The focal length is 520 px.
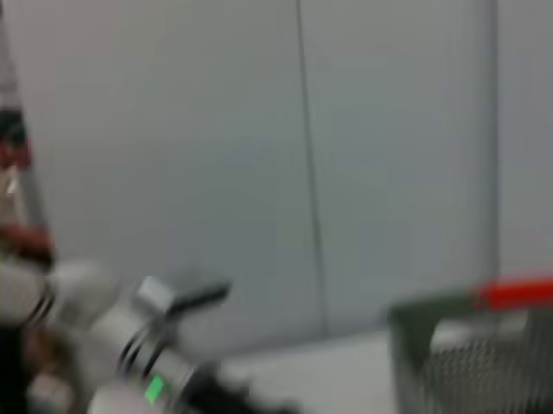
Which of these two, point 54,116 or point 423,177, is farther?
point 423,177

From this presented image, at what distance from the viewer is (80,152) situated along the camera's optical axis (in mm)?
735

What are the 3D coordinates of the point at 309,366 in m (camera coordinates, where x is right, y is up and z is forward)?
(0.044, -0.255, 0.846)

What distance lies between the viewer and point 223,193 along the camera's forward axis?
2.594ft

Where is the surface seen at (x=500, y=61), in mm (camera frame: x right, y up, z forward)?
(311, 210, 751)

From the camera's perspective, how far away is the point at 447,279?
90.1cm

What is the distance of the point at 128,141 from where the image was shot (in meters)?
0.74

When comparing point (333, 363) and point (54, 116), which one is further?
point (333, 363)

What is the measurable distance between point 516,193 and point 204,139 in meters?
0.47

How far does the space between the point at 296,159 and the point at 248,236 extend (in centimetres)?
14.2

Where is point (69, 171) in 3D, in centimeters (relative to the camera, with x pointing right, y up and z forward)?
(-29.7, 5.3, 73.8)

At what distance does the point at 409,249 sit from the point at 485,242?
134mm

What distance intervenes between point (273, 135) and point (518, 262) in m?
0.42

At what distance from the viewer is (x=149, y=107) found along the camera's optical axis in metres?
0.74

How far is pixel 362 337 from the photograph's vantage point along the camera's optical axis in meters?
0.90

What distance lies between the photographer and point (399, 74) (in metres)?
0.80

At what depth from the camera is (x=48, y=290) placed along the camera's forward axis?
52.2cm

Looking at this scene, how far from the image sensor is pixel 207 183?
78.2 cm

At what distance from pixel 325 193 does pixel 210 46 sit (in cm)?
27.9

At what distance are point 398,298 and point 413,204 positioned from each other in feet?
0.54
